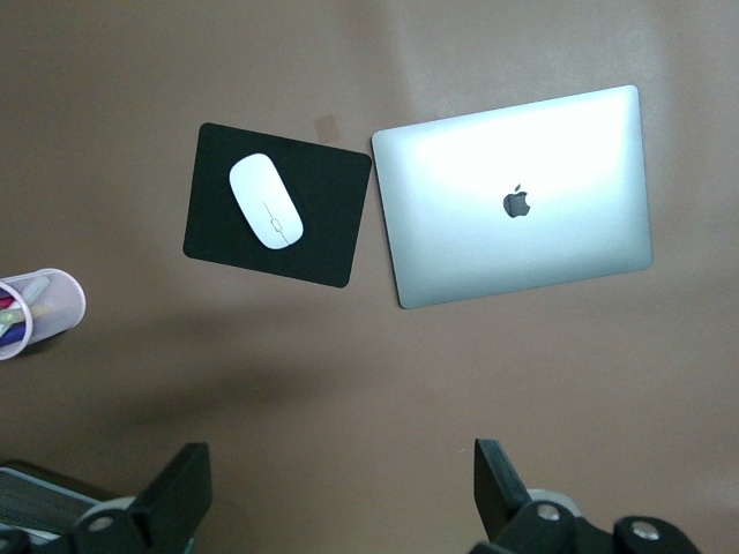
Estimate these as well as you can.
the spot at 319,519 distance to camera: 60 centimetres
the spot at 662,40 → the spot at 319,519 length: 72 centimetres
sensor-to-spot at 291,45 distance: 51 centimetres
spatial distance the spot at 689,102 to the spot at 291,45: 46 centimetres
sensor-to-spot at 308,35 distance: 50 centimetres
